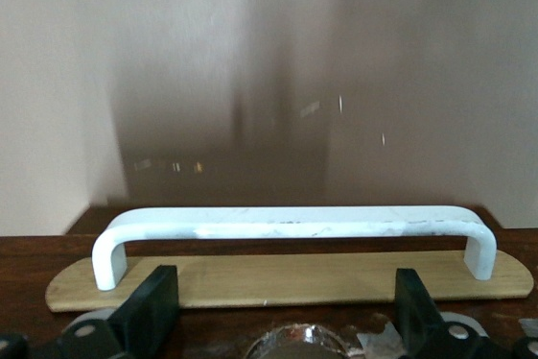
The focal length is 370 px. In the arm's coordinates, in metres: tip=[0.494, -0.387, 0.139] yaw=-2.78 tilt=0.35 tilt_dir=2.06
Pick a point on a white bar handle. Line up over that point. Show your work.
White bar handle: pixel (292, 224)
Spot straight below the gripper: (287, 137)
Gap right in the picture ≈ 0.004 m
Gap up in the picture ≈ 0.021 m (measured parallel to the ground, though from here the point appears below the landing spot)
Picture right, in the arm's axes = (cos(yaw), sin(yaw)) = (cos(-2.78), sin(-2.78)) = (-0.935, -0.354)
Picture up, in the arm's axes = (-sin(yaw), cos(yaw)) = (0.354, -0.935)
Move = gap right × picture right + gap up × picture up = 0.004 × (-0.935, -0.354) + 0.021 × (0.354, -0.935) = (0.004, -0.021) m
Goal = tip + move = (0.494, -0.387) + (0.004, -0.021) = (0.498, -0.408) m
Distance to move = √(0.004² + (-0.021)²) = 0.021 m
Lined up already (within 0.02 m)? 0.021 ≥ 0.02, so no
